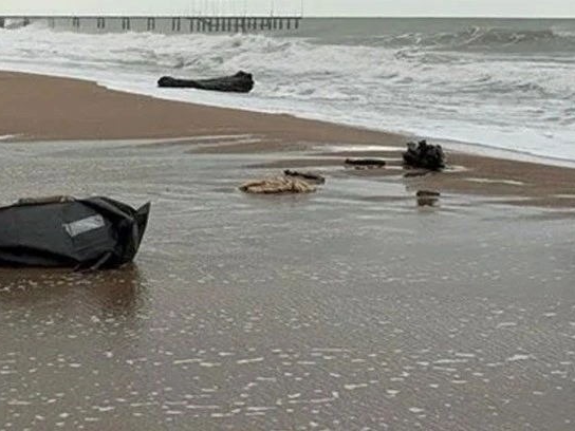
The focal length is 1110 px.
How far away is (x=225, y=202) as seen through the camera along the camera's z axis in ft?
25.0

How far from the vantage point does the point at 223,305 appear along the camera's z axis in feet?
15.9

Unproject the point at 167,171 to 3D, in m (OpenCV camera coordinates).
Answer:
(-1.00, -0.37, 9.22)

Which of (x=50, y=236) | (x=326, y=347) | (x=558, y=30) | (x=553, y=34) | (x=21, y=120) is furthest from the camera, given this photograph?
(x=558, y=30)

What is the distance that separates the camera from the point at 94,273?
5.31 meters

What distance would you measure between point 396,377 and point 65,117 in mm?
11052

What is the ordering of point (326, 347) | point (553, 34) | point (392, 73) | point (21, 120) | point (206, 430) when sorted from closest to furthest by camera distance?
1. point (206, 430)
2. point (326, 347)
3. point (21, 120)
4. point (392, 73)
5. point (553, 34)

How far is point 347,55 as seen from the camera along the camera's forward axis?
113ft

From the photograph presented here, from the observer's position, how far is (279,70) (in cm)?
3096

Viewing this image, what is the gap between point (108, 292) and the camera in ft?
16.4

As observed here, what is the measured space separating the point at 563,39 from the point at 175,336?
4663 centimetres

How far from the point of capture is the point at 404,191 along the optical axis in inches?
326

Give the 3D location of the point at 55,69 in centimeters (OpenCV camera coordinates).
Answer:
(-596, -376, 2828)

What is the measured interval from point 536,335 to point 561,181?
4937 millimetres

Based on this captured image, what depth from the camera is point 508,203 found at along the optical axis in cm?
789

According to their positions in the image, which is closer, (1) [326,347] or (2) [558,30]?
(1) [326,347]

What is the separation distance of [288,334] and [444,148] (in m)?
7.38

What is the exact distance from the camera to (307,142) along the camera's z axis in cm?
1178

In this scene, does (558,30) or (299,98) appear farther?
(558,30)

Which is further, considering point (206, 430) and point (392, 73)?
point (392, 73)

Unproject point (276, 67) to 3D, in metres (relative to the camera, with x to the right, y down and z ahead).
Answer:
(-0.33, -4.35, 32.38)

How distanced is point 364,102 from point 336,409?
15300 mm

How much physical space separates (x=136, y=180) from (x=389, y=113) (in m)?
8.29
